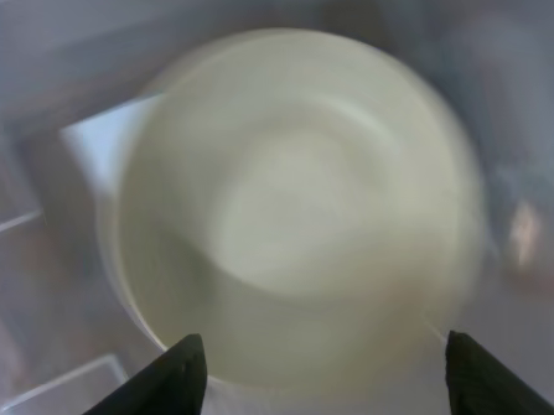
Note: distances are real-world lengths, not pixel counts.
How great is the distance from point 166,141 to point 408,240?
160mm

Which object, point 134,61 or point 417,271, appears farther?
point 134,61

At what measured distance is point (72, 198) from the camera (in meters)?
0.27

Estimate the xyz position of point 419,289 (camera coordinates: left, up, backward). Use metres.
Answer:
(-0.092, -0.053, -0.251)

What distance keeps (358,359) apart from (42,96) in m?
0.26

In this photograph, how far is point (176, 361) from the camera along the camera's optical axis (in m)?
0.08

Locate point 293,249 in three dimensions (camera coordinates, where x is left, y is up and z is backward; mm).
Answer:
(-11, -28, -267)

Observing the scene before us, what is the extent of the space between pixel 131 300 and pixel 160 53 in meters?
0.16

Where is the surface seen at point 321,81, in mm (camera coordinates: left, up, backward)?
(-27, 76, -240)

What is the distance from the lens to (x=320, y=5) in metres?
0.28

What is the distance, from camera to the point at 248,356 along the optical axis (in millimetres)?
246

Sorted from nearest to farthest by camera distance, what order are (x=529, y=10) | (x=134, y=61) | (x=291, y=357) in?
1. (x=291, y=357)
2. (x=134, y=61)
3. (x=529, y=10)

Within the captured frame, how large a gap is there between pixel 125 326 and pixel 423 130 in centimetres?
23.3

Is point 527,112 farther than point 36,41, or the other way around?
point 527,112

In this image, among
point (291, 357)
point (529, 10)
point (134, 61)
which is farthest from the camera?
point (529, 10)

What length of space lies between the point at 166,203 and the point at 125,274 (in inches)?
1.93

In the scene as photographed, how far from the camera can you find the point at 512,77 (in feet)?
0.99

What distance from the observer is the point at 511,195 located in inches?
12.06

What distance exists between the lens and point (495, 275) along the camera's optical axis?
0.31m

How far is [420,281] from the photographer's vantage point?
25.1 cm

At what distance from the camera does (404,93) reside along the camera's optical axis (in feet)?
0.76

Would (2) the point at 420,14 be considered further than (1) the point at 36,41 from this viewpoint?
Yes
